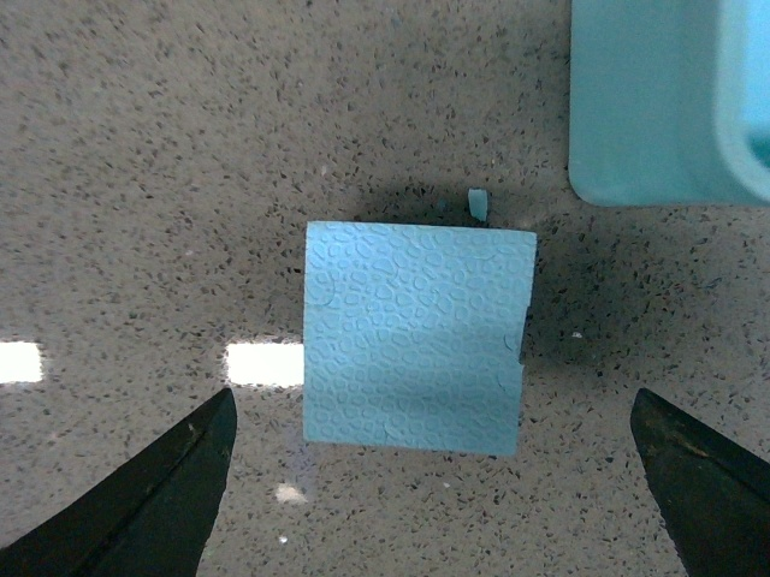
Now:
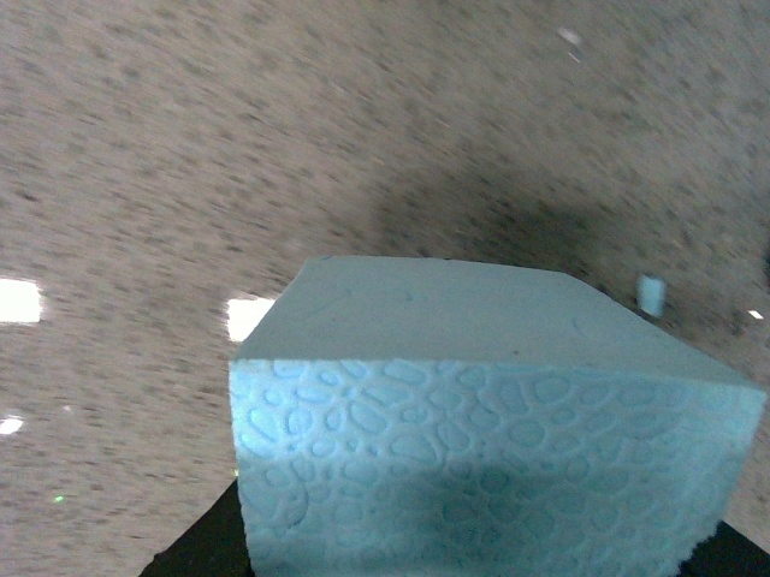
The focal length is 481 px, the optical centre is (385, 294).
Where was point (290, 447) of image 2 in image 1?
moved
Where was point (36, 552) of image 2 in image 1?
out of view
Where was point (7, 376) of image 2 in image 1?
out of view
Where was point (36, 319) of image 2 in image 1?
out of view
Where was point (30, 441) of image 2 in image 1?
out of view
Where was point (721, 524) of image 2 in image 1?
on the gripper
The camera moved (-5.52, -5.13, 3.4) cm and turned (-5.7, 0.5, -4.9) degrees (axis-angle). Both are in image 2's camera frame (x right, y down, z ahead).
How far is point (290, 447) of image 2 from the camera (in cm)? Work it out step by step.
Same point in image 1: it moved, so can't triangulate
Estimated depth ≈ 5.5 cm
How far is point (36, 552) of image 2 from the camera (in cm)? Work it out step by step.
Same point in image 1: out of view, so can't triangulate
Estimated depth ≈ 16.7 cm
